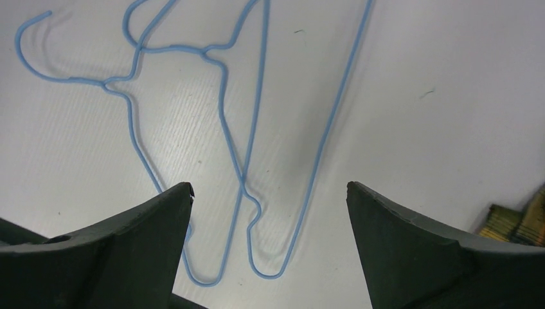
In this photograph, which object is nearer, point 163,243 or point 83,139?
point 163,243

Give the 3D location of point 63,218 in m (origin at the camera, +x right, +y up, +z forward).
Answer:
(-0.224, -0.068, 0.297)

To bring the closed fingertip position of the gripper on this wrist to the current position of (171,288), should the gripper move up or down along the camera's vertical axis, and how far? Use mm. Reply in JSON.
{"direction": "down", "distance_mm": 39}

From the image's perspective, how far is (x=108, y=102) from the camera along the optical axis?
0.904 feet

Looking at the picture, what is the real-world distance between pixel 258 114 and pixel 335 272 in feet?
0.610

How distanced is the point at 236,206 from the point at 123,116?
14.6 centimetres

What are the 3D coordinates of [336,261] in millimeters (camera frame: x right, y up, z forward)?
(69, -112, 294)

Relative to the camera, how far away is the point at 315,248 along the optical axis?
293 millimetres

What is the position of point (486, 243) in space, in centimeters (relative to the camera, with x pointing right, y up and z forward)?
(5.6, -2.3, 7.1)

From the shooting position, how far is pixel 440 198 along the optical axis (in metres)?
0.279

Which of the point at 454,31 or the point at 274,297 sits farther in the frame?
the point at 274,297

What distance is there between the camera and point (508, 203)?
0.277 m

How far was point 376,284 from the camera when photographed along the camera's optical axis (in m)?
0.108

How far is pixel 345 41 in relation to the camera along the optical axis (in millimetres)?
259

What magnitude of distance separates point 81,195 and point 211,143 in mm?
151

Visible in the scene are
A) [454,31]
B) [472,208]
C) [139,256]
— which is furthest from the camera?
[472,208]

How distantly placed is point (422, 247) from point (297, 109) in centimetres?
20.9

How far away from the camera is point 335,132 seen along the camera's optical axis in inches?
10.74

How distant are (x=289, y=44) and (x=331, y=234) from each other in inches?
7.64

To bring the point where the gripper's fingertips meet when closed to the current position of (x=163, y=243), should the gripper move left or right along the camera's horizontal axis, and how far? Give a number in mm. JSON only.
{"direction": "left", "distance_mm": 41}

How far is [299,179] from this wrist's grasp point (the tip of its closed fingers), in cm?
13.6

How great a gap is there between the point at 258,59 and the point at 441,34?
172mm

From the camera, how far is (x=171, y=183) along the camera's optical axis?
0.941 ft

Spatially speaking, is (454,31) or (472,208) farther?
(472,208)

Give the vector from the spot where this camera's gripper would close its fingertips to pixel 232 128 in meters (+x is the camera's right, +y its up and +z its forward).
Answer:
(-0.037, 0.044, 0.126)

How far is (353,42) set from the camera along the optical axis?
259 mm

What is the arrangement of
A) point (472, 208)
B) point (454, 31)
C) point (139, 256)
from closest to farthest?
1. point (139, 256)
2. point (454, 31)
3. point (472, 208)
